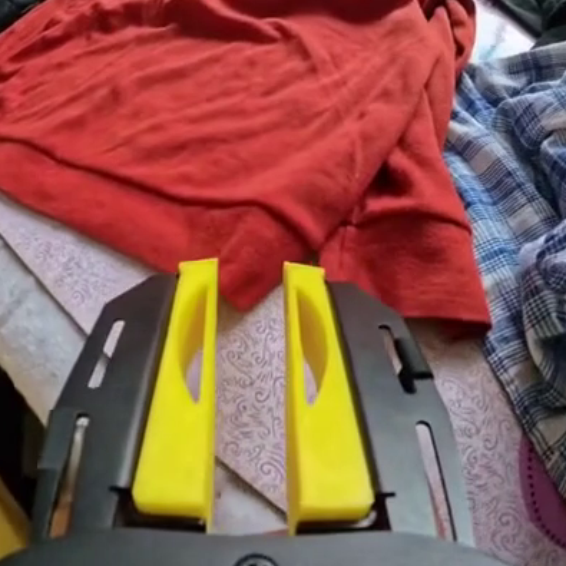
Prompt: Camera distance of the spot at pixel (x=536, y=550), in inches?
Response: 5.9in

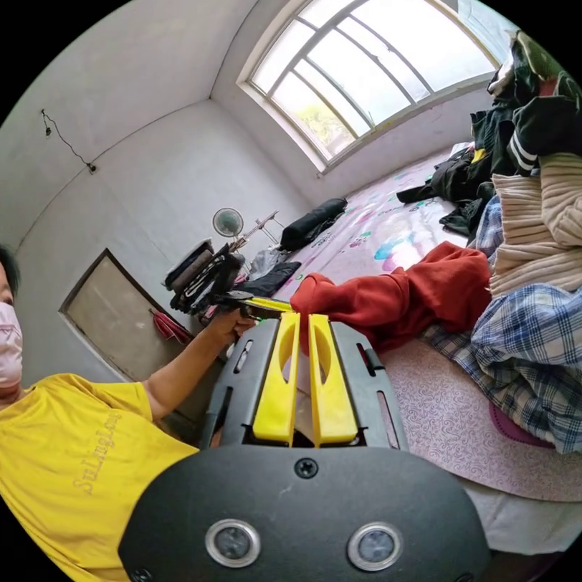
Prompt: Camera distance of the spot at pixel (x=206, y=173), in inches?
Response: 98.4in

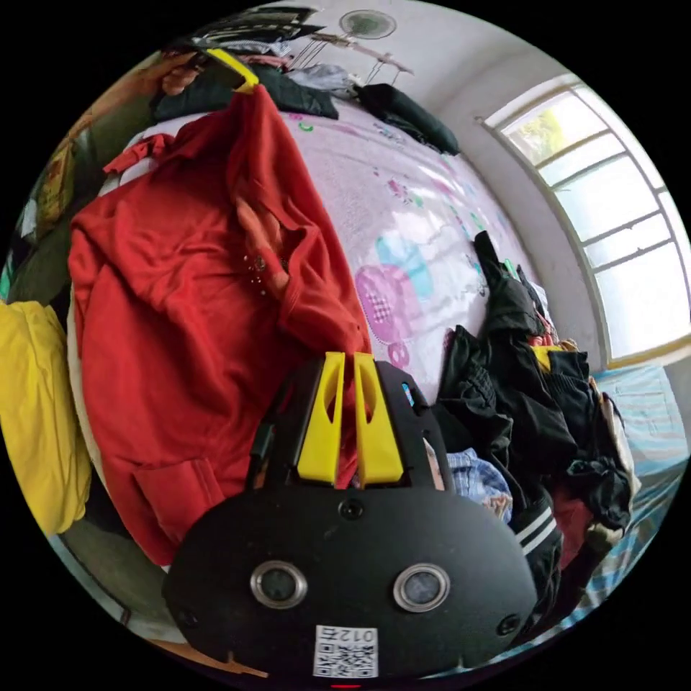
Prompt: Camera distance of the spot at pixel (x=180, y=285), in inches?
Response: 7.4in

